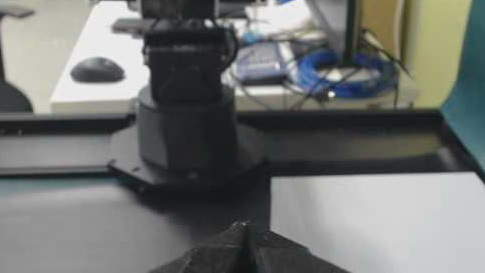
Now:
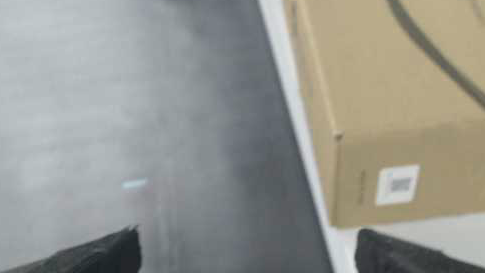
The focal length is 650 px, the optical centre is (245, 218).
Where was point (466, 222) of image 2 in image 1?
out of view
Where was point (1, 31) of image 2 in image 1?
[30, 271]
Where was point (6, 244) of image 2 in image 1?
out of view
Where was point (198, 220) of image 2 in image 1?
out of view
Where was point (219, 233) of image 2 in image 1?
out of view
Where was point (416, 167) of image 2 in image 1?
out of view
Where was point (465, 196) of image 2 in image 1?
out of view
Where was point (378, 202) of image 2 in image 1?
out of view
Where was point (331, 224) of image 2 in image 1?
out of view
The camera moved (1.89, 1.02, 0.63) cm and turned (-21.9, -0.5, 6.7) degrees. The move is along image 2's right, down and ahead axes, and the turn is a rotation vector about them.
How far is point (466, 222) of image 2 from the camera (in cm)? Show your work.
Match in image 1: out of view, so can't triangulate
Depth ~ 38.3 cm
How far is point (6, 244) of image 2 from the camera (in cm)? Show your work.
Match in image 1: out of view, so can't triangulate
Depth ~ 46.7 cm
